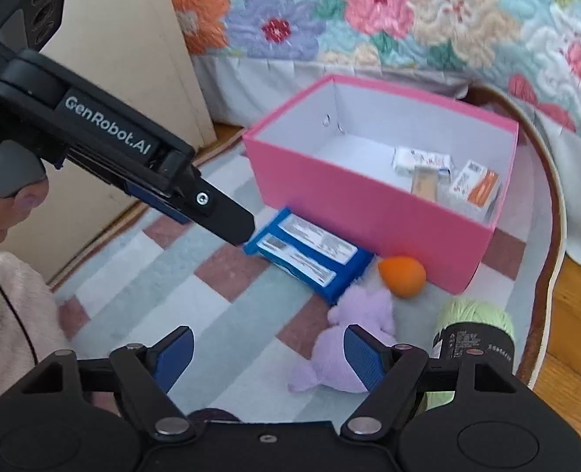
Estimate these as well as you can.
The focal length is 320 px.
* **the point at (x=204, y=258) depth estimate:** 39 cm
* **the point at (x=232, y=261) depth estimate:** 38 cm
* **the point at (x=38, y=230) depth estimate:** 36 cm
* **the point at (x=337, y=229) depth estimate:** 37 cm
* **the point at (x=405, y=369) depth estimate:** 8 cm
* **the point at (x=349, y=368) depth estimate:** 24 cm
